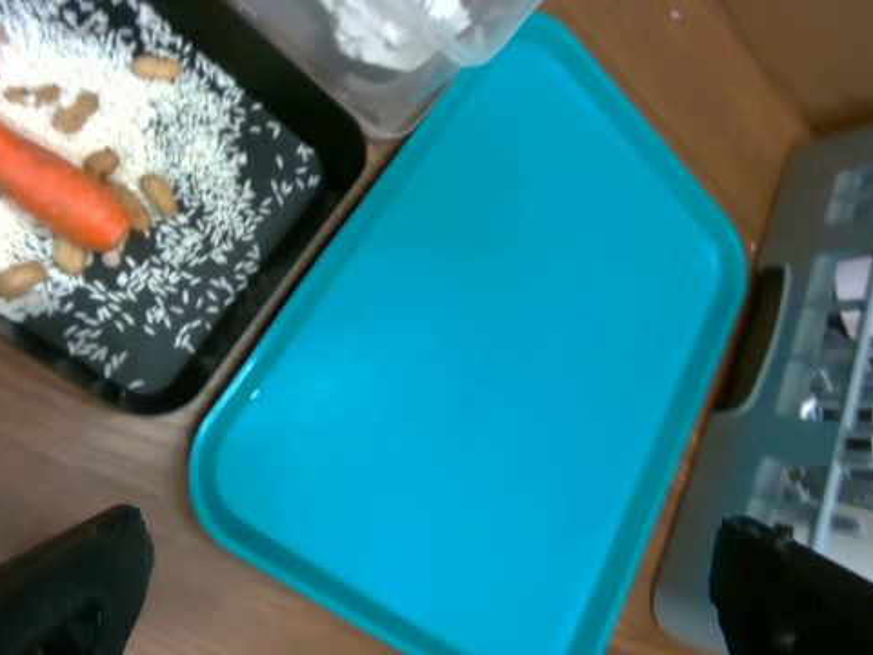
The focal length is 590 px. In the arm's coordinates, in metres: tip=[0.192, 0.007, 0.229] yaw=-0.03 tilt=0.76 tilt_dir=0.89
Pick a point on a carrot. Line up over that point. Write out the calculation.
Carrot: pixel (50, 188)
Going straight down, the gripper lands at: (203, 444)
Gap right in the picture ≈ -0.071 m
Gap up in the picture ≈ 0.112 m
Picture right, in the arm's axes = (cos(yaw), sin(yaw)) = (cos(-0.03), sin(-0.03)) = (1.000, -0.030)
Picture up, in the arm's axes = (-sin(yaw), cos(yaw)) = (0.030, 1.000)
Move = gap right * picture right + gap up * picture up = -0.071 * (1.000, -0.030) + 0.112 * (0.030, 1.000) = (-0.068, 0.114) m
Goal = tip + move = (0.192, 0.007) + (-0.068, 0.114) = (0.124, 0.121) m
Distance to move = sqrt((-0.068)^2 + 0.114^2) = 0.133 m
Lined up before moving (within 0.02 m)? 0.133 >= 0.02, so no
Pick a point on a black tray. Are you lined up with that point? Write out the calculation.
Black tray: pixel (231, 46)
Going straight down, the gripper lands at: (203, 444)
Gap right in the picture ≈ 0.002 m
Gap up in the picture ≈ 0.205 m
Picture right, in the arm's axes = (cos(yaw), sin(yaw)) = (cos(-0.03), sin(-0.03)) = (1.000, -0.030)
Picture up, in the arm's axes = (-sin(yaw), cos(yaw)) = (0.030, 1.000)
Move = gap right * picture right + gap up * picture up = 0.002 * (1.000, -0.030) + 0.205 * (0.030, 1.000) = (0.008, 0.205) m
Goal = tip + move = (0.192, 0.007) + (0.008, 0.205) = (0.200, 0.212) m
Distance to move = sqrt(0.008^2 + 0.205^2) = 0.205 m
Lined up (within 0.02 m)? 0.205 >= 0.02, so no
